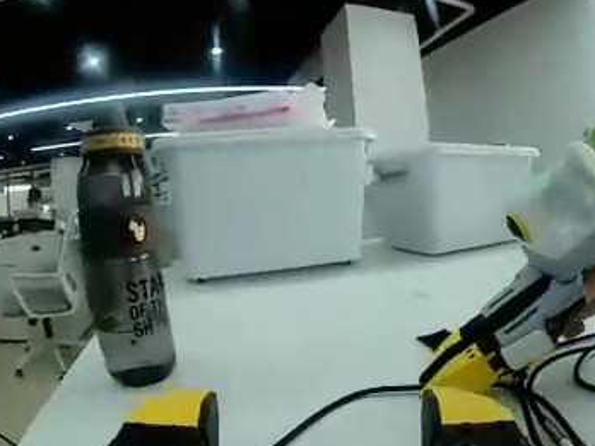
Point (460, 197) has a depth from the camera of 0.72 meters.
The actual distance between point (592, 64) and point (445, 122) is close to 2.08 meters.
Between point (272, 316) and point (445, 122), the one that comes first in depth is point (272, 316).
From the camera's viewpoint, the closer of point (19, 140) and point (582, 0) is point (582, 0).
The distance between the lens and point (592, 64) is 1.85 meters.
A string stretched from point (146, 74) to point (272, 316) would measure 4.85 meters.
Seen from the camera, point (146, 74) lies at a depth of 4.30 meters.
